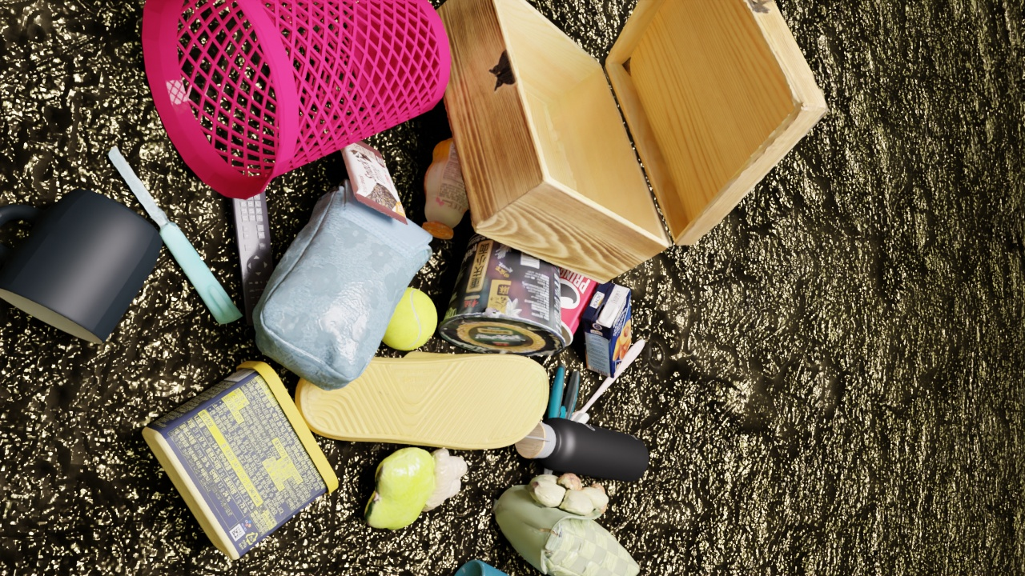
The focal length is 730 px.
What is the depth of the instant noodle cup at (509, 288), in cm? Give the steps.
Edges: (449, 303), (565, 345)
Physical size across the view ≈ 13.7 cm
Size in the image = √((565 - 449)² + (345 - 303)²) = 123 px
Depth = focal length · physical size / size in the image = 730 · 13.7 / 123 = 81.3 cm
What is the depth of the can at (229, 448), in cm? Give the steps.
Edges: (201, 392), (285, 522)
Physical size across the view ≈ 13.5 cm
Size in the image = √((285 - 201)² + (522 - 392)²) = 155 px
Depth = focal length · physical size / size in the image = 730 · 13.5 / 155 = 63.6 cm
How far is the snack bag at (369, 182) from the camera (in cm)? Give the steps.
Edges: (342, 148), (407, 223)
Physical size across the view ≈ 9.6 cm
Size in the image = √((407 - 342)² + (223 - 148)²) = 99 px
Depth = focal length · physical size / size in the image = 730 · 9.6 / 99 = 70.8 cm
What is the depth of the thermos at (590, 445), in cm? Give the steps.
Edges: (517, 442), (644, 473)
Physical size across the view ≈ 15.7 cm
Size in the image = √((644 - 517)² + (473 - 442)²) = 131 px
Depth = focal length · physical size / size in the image = 730 · 15.7 / 131 = 87.5 cm
